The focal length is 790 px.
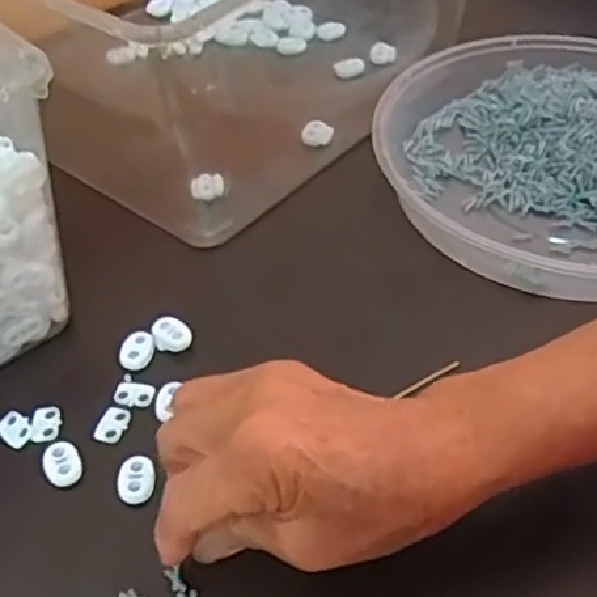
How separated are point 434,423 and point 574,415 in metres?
0.05

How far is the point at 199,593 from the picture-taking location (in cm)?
31.0

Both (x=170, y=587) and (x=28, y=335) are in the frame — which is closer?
(x=170, y=587)

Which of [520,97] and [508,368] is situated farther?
[520,97]

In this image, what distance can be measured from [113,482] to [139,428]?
0.03 m

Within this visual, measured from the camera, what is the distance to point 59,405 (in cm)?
38.5

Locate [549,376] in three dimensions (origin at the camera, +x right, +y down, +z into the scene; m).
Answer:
(0.091, 0.028, 0.282)

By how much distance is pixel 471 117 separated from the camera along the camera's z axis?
531mm

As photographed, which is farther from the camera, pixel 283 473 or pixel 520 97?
pixel 520 97

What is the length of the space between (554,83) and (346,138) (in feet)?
0.46

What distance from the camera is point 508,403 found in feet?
0.91

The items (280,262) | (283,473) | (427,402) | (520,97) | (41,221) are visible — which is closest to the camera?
(283,473)

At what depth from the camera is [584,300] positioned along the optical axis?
41.3 centimetres

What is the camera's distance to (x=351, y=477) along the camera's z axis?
25.8 cm

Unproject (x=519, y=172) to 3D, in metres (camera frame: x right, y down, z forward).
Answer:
(0.136, -0.077, 0.484)

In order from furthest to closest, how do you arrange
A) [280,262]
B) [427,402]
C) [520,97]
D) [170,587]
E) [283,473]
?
[520,97]
[280,262]
[170,587]
[427,402]
[283,473]

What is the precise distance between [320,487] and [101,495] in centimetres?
13.4

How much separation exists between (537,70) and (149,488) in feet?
1.26

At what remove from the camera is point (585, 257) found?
1.443 ft

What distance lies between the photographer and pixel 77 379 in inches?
15.66

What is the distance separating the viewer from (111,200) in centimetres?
49.3

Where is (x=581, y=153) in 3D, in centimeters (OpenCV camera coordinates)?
(17.1, -8.7, 47.1)

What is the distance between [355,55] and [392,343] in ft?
0.85
